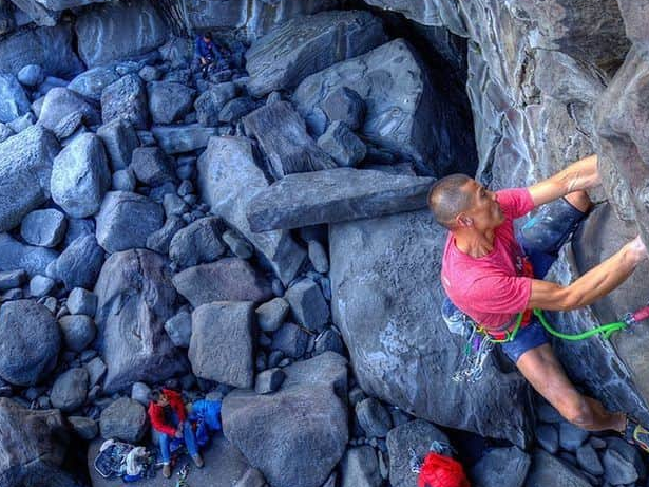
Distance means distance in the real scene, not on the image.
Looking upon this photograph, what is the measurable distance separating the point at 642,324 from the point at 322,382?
2.89m

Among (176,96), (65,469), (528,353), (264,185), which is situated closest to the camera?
(528,353)

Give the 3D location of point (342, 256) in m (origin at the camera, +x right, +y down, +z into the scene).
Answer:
(0.17, 0.12, 6.96)

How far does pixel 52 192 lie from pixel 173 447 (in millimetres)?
3870

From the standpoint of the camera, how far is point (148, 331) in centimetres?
708

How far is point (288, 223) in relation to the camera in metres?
7.00

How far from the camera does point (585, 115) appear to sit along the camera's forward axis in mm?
4599

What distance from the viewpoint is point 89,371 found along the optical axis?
714cm

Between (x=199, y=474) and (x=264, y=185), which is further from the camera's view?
(x=264, y=185)

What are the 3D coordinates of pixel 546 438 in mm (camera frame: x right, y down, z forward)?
(1837, 1624, 6108)

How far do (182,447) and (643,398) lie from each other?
388cm

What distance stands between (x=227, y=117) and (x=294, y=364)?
363 cm

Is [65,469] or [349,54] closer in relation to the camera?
[65,469]

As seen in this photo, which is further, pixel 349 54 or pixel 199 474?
pixel 349 54

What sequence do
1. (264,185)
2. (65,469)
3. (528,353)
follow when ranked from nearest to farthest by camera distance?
1. (528,353)
2. (65,469)
3. (264,185)

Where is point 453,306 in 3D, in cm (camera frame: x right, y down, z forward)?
(97, 47, 541)

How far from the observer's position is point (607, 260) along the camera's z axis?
417 cm

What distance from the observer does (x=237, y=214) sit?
7.73 m

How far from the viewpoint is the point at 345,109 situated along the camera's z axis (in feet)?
26.6

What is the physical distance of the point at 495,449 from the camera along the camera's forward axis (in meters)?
6.09

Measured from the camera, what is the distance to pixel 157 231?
793cm

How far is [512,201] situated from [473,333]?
45.8 inches

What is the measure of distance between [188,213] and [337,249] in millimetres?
2065
